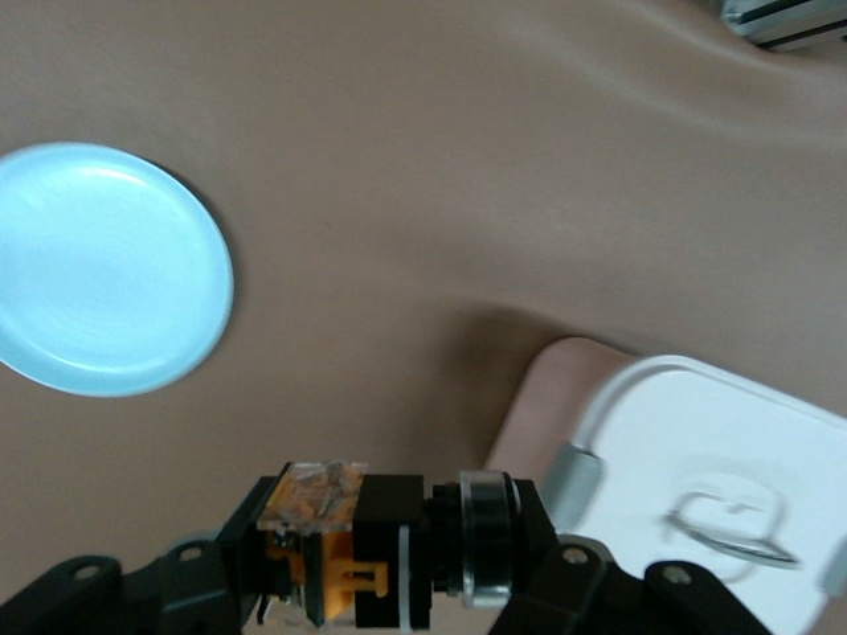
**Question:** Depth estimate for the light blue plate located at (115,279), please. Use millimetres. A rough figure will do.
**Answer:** 387

